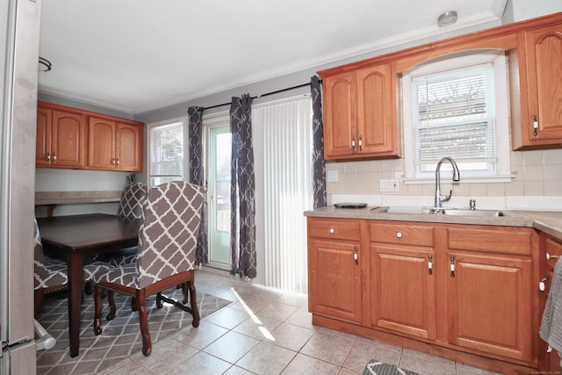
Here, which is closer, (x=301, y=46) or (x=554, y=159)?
(x=554, y=159)

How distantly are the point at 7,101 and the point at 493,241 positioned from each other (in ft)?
7.01

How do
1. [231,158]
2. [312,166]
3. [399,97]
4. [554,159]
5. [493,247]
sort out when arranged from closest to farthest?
[493,247]
[554,159]
[399,97]
[312,166]
[231,158]

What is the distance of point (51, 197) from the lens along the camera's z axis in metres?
3.71

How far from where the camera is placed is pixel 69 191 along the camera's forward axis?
12.9ft

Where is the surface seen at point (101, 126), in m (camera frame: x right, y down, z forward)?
(-2.63, -0.89, 3.95)

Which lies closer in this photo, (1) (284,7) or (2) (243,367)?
(2) (243,367)

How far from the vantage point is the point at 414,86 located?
2.41 metres

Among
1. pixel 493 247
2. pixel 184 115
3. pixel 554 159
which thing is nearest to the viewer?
pixel 493 247

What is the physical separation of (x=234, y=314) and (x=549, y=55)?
3000 millimetres

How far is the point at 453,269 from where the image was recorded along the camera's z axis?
168cm

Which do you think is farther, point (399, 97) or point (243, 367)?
point (399, 97)

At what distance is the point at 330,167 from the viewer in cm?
274

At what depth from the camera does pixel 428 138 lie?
2361 mm

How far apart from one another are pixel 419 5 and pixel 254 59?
1.56m

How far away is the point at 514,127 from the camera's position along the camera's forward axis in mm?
1995

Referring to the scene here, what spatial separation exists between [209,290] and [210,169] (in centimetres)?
161

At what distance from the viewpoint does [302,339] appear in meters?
2.01

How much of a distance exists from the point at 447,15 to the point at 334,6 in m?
0.89

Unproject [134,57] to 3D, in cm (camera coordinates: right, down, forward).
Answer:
(-151, -134, 279)

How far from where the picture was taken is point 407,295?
1818 mm

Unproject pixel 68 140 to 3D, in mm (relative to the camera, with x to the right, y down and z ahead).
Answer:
(-2861, -637, 3623)

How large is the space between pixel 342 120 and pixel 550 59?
1369 millimetres
